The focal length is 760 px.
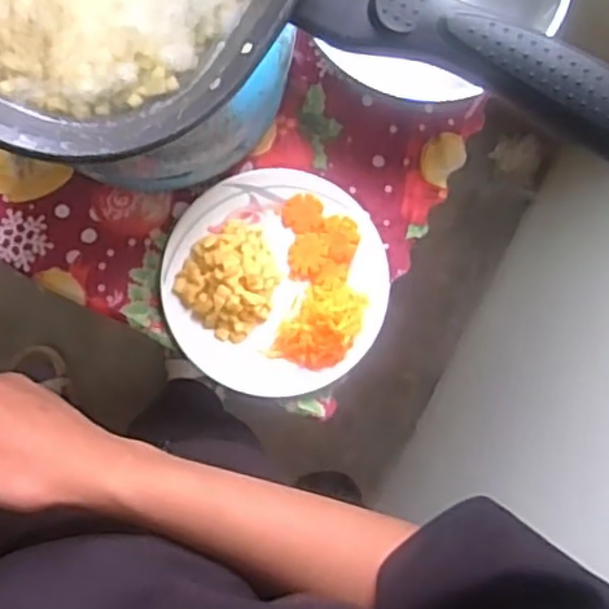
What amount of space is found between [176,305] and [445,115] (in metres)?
0.318

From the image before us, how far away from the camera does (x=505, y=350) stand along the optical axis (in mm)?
1163

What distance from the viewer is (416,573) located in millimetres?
381

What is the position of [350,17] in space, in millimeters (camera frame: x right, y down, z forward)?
(20, -126, 329)

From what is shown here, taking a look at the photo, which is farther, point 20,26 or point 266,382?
point 266,382

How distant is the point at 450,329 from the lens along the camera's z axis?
4.742 ft

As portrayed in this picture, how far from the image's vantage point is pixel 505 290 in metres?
1.293

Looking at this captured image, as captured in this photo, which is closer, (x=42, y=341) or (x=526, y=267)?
(x=526, y=267)

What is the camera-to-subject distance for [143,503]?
15.71 inches

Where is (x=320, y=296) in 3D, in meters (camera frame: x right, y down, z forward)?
(0.015, -0.009, 0.715)

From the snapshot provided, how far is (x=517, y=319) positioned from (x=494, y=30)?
3.006ft

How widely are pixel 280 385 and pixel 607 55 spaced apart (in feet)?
2.086

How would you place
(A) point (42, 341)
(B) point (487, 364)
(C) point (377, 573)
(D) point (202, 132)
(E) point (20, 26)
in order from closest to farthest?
(E) point (20, 26)
(C) point (377, 573)
(D) point (202, 132)
(B) point (487, 364)
(A) point (42, 341)

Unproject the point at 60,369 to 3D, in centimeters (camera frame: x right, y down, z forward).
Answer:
(-43.1, 11.4, 132.5)

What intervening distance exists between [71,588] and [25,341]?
3.652 ft

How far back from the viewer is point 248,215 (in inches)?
27.81

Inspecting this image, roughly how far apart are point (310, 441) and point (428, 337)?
0.977 ft

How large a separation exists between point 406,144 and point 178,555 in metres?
0.472

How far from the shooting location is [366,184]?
0.735 m

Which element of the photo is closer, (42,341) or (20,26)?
(20,26)

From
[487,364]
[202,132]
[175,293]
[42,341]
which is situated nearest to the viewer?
[202,132]

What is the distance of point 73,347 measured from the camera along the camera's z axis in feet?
4.633

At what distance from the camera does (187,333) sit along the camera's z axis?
2.305 ft
